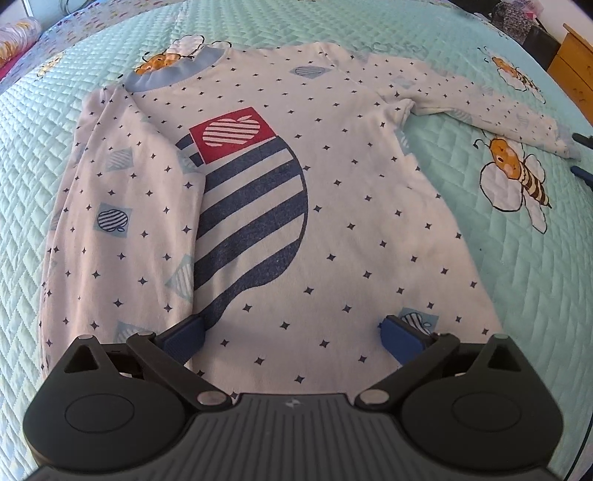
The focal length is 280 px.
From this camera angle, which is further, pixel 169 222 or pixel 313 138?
pixel 313 138

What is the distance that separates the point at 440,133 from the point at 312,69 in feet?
0.457

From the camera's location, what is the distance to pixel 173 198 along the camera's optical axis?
16.3 cm

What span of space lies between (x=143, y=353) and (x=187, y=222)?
9.3cm

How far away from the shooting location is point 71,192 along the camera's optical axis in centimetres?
16.5

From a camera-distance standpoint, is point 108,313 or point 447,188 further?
point 447,188

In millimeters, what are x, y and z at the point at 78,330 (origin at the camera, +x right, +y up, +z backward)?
(-127, -48, -124)

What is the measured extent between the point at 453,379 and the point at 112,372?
9.9cm

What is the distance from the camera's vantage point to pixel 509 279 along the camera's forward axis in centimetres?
15.2

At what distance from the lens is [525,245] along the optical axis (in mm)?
162

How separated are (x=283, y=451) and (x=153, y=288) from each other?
0.125 metres

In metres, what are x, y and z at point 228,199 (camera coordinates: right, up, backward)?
(-0.039, 0.032, -0.169)

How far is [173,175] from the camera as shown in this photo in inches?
6.60

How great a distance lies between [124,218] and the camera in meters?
0.159

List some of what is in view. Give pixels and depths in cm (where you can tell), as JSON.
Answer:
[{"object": "shirt", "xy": [296, 207], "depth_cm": 16.6}, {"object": "quilt", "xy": [537, 281]}]

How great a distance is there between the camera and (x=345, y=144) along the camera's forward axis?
19.1 centimetres

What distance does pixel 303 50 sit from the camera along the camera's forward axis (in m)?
0.253

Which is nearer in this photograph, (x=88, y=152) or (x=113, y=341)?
(x=113, y=341)
